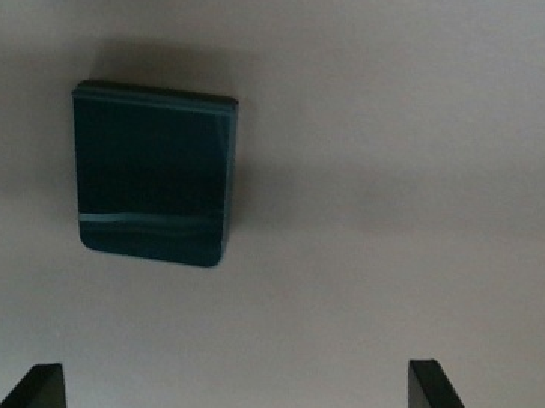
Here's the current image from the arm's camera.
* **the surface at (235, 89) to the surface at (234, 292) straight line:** 10.9 centimeters
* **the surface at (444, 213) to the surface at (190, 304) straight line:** 13.9 centimeters
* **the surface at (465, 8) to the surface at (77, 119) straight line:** 16.8 centimeters
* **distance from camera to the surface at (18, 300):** 32.5 centimeters
